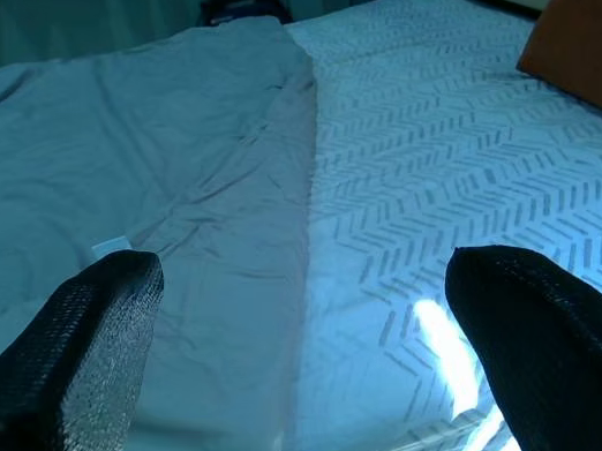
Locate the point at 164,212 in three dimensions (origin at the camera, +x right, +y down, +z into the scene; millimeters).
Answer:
(-165, -15, 547)

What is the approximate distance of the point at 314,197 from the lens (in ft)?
1.929

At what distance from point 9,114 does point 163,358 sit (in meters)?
0.747

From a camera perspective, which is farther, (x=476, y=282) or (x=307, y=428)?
(x=307, y=428)

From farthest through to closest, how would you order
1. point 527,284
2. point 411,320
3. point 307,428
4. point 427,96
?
1. point 427,96
2. point 411,320
3. point 307,428
4. point 527,284

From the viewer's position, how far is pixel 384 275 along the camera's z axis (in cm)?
47.5

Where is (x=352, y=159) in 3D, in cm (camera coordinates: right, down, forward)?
(7.0, -9.1, 64.8)

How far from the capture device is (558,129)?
0.633m

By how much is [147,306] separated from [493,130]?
653 mm

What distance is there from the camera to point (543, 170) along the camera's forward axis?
574 mm

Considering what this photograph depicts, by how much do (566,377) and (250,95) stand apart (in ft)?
2.550

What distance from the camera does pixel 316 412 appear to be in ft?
1.245

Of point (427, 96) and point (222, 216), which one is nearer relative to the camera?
point (222, 216)

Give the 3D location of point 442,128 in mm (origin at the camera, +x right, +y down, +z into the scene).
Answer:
(202, -140, 678)

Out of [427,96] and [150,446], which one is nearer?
[150,446]

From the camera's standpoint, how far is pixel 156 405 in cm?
32.1

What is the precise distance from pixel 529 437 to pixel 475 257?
1.33 inches

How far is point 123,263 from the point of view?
8.9 cm

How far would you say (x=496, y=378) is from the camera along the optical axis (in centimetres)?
9.1

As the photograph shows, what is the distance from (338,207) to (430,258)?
0.133 m

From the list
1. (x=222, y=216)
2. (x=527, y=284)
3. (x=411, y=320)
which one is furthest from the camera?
(x=222, y=216)

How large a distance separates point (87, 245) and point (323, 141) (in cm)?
36.1

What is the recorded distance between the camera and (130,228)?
53.2 cm
